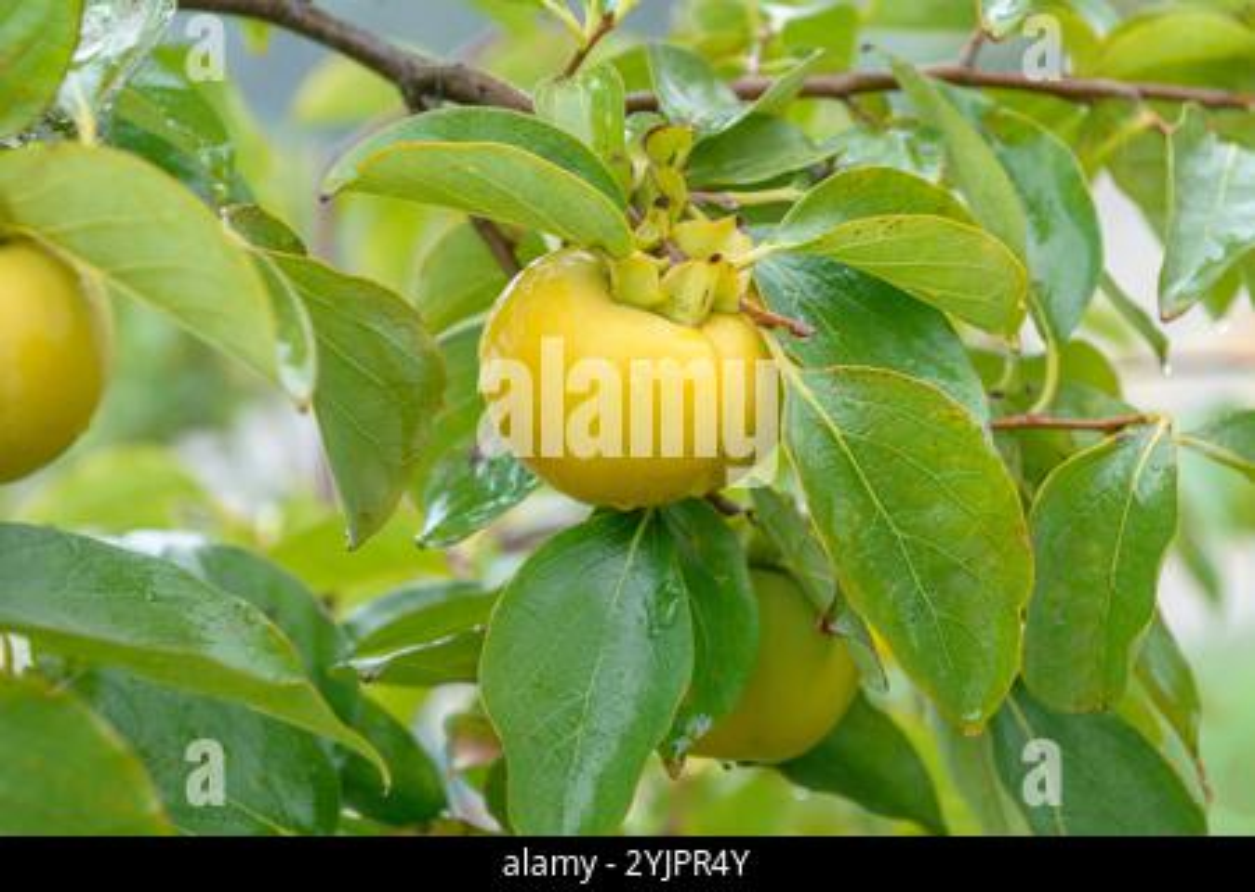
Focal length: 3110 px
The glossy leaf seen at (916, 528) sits 0.70 meters from the camera.
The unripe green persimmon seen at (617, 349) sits 0.69 meters from the camera.
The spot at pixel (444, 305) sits 0.88 meters from the camera.
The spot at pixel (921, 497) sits 0.70 meters from the camera.
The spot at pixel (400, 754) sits 0.89 meters from the camera.
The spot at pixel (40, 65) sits 0.66 meters from the camera.
